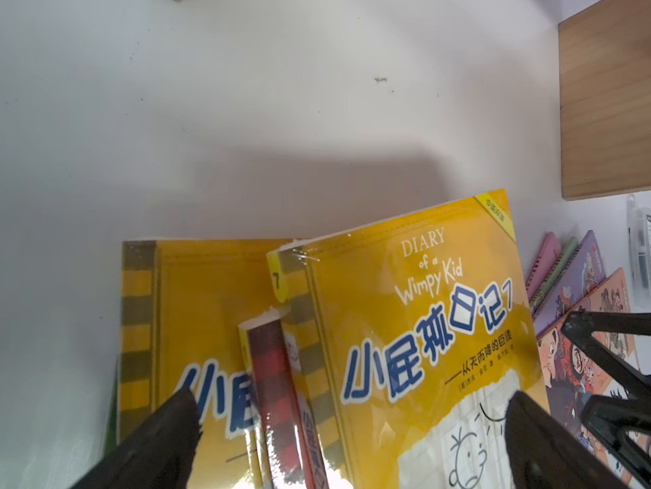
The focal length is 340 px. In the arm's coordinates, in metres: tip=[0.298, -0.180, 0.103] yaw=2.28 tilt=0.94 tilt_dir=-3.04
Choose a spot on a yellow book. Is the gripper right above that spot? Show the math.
Yellow book: pixel (407, 323)
Going straight down, the gripper lands at: (298, 384)
Gap right in the picture ≈ 0.046 m
Gap up in the picture ≈ 0.018 m
Picture right, in the arm's axes = (cos(yaw), sin(yaw)) = (cos(2.28), sin(2.28)) = (-0.651, 0.759)
Picture up, in the arm's axes = (-sin(yaw), cos(yaw)) = (-0.759, -0.651)
Move = gap right * picture right + gap up * picture up = 0.046 * (-0.651, 0.759) + 0.018 * (-0.759, -0.651) = (-0.044, 0.023) m
Goal = tip + move = (0.298, -0.180) + (-0.044, 0.023) = (0.254, -0.157) m
Distance to move = sqrt((-0.044)^2 + 0.023^2) = 0.050 m
Lined up (within 0.02 m)? 0.050 >= 0.02, so no
